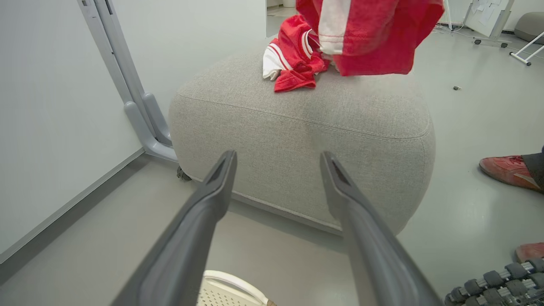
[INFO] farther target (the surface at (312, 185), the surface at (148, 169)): The surface at (148, 169)
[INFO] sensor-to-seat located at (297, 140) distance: 0.355 metres
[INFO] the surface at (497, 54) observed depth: 1.855 metres
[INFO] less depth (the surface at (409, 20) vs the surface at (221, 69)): The surface at (409, 20)
